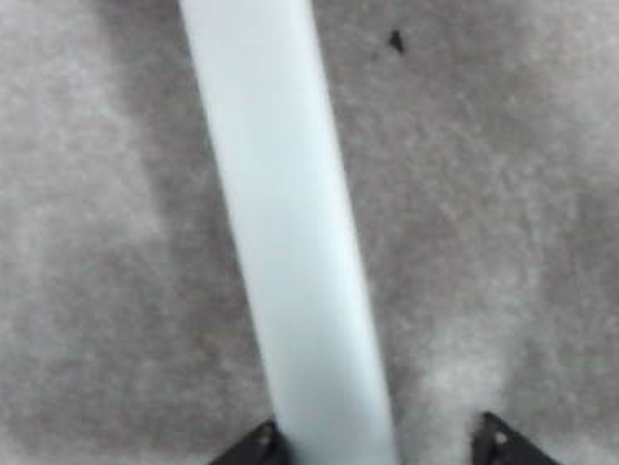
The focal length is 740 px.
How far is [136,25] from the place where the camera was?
0.139 metres

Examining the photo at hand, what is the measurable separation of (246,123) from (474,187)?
4.3cm

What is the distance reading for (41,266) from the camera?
13.8cm

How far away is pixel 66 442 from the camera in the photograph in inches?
5.36

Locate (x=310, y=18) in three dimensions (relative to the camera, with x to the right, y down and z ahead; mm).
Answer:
(0, -33, 119)

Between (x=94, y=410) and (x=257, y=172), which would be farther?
(x=94, y=410)

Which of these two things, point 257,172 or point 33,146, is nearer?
point 257,172

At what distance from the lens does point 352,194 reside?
0.134 metres

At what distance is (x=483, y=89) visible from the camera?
13.3cm

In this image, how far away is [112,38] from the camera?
0.456ft

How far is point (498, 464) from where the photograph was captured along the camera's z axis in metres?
0.106

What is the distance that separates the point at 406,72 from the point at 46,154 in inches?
2.58

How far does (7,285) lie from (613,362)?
0.359 feet

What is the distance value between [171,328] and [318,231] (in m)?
0.037

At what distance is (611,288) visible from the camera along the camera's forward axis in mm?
130

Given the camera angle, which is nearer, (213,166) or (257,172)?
(257,172)

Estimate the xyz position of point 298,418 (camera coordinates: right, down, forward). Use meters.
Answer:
(-0.002, 0.030, 0.119)

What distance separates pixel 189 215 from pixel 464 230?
1.95 inches

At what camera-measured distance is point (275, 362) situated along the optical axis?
12.0 centimetres

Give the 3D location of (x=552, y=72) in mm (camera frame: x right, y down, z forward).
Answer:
(44, -29, 132)

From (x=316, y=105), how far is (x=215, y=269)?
3.7cm
